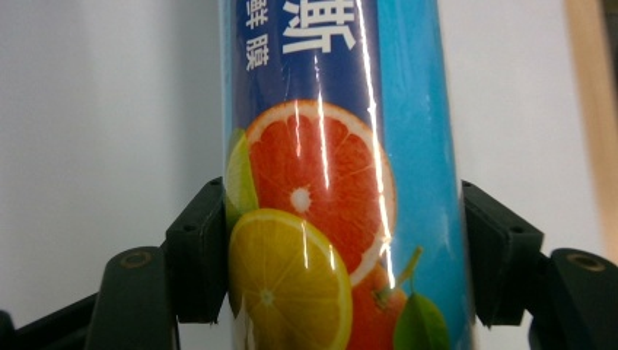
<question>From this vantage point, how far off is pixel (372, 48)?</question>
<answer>About 7.2 cm</answer>
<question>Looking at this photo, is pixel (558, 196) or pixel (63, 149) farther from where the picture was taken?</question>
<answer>Pixel (558, 196)</answer>
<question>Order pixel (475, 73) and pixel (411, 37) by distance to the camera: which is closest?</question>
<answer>Pixel (411, 37)</answer>
